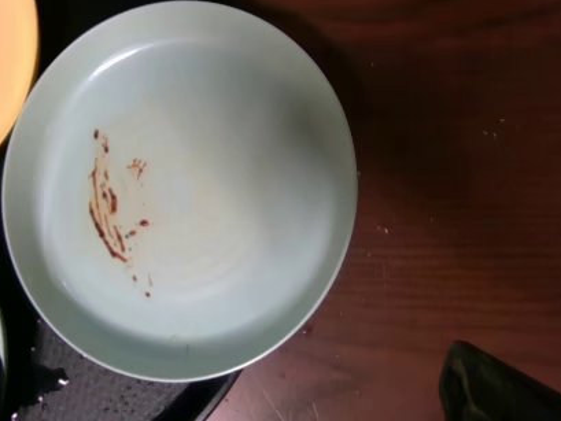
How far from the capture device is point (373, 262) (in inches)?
9.01

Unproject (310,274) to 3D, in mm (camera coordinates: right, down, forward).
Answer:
(13, 29, 202)

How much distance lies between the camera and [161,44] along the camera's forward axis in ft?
0.673

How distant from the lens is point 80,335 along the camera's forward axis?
0.661ft

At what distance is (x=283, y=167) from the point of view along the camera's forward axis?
21.0 centimetres

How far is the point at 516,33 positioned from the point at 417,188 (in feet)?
0.284

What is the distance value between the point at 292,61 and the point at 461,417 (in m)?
0.151

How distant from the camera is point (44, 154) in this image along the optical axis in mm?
211

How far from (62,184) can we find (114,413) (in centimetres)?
12.2

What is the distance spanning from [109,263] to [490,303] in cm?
18.7

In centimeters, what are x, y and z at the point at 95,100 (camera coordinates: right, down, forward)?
(-9.2, -5.5, 21.1)

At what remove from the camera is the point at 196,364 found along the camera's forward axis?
199 mm

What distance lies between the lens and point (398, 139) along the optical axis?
23.0 cm

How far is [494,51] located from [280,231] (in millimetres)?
135

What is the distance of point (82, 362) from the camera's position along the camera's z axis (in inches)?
8.64

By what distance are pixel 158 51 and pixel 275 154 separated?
74 mm

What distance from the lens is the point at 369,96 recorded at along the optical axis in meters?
0.230

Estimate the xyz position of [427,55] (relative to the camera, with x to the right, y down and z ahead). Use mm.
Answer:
(70, -76, 230)
